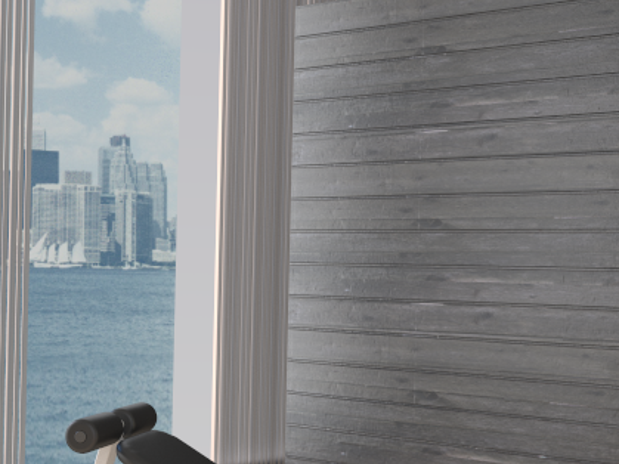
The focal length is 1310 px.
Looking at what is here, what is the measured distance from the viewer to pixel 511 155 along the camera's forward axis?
14.6 ft

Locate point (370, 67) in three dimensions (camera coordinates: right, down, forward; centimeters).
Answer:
(23, -61, 491)

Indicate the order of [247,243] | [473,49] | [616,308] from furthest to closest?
[247,243]
[473,49]
[616,308]

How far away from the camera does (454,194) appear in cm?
462

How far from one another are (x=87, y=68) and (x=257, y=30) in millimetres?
29126

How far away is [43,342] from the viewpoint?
3360 centimetres

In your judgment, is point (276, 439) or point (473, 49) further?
point (276, 439)

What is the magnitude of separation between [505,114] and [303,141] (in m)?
0.95

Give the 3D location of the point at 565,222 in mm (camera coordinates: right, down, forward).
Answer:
(846, -32, 4296)

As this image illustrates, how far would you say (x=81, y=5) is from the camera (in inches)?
1341

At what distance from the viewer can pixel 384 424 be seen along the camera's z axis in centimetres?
479

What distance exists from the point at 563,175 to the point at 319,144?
1112 millimetres

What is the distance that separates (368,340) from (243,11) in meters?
1.61

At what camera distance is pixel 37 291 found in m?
33.6

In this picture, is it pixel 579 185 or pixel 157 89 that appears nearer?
pixel 579 185

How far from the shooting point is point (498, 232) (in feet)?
14.7

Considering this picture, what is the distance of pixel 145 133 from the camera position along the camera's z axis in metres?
34.5

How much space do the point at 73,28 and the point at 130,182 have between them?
13.6ft

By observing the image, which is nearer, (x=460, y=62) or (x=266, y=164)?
(x=460, y=62)

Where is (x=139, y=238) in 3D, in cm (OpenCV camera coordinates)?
(-439, 18, 3438)

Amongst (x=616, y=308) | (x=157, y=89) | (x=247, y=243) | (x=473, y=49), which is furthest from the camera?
(x=157, y=89)

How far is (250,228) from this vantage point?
565 centimetres

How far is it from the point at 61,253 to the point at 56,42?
211 inches
